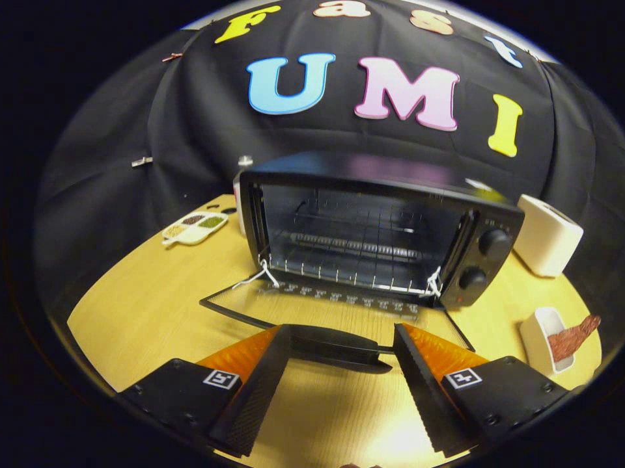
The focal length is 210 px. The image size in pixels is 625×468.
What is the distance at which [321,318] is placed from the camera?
260 mm

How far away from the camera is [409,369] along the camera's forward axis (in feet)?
0.278

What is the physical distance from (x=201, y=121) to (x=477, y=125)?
104.0 cm

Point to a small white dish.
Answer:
[534, 338]

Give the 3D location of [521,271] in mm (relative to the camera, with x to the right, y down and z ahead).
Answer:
(461, 92, 295)

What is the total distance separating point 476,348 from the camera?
6.86 inches

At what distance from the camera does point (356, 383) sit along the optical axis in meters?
0.168

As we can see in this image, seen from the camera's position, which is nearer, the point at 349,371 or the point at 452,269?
the point at 349,371

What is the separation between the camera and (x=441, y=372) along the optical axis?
63 mm

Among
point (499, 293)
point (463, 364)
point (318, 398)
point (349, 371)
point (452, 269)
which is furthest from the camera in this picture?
point (499, 293)

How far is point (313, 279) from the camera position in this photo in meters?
0.314

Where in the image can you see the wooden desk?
(134,312)

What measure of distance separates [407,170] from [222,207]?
58.5cm

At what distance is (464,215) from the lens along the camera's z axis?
0.619ft

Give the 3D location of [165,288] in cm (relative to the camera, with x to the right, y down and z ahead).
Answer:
(-27.9, 10.9, 31.7)

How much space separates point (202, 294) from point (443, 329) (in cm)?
36.7

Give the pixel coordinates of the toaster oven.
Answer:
(375, 228)

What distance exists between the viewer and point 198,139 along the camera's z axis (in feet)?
2.268

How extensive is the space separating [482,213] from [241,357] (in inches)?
9.90

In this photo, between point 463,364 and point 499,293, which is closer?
point 463,364

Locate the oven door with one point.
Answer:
(336, 305)
